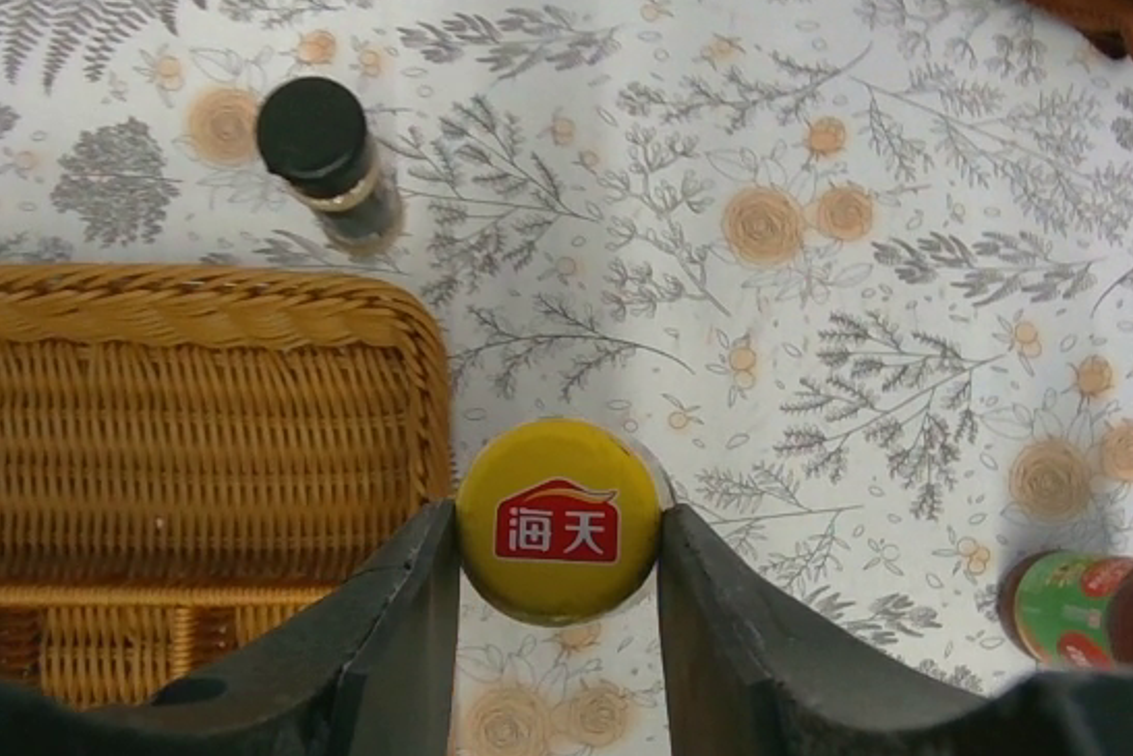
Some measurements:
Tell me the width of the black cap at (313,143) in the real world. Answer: 3.9 cm
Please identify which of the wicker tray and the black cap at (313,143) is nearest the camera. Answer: The black cap
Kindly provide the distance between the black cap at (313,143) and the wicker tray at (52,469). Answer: 20.4 cm
